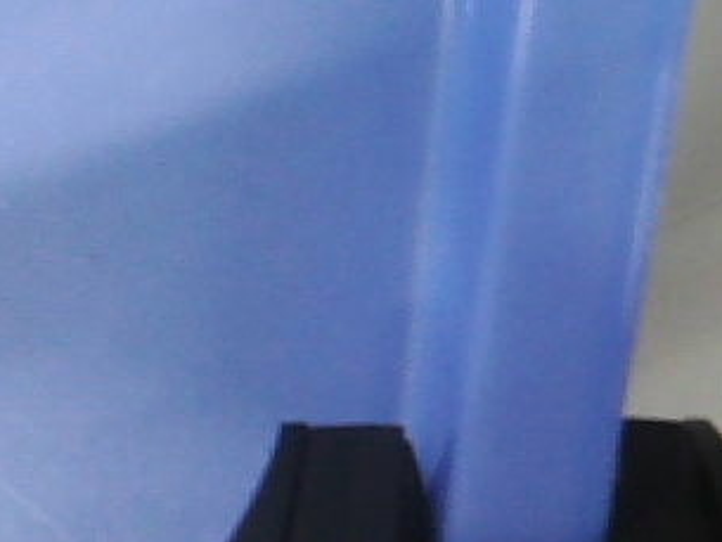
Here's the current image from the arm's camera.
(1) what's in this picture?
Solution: a blurry close-up of a smooth blue object with a raised edge, with two dark gripper fingers at the bottom and a pale surface off to the right.
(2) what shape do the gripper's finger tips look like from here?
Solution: blocky with flat tops
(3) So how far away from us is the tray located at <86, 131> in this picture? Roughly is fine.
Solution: 7 inches.
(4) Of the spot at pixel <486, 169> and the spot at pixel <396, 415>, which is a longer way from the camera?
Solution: The spot at pixel <396, 415>.
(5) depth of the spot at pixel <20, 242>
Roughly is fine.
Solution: 6 inches.
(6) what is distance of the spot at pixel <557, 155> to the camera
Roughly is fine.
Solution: 4 inches.
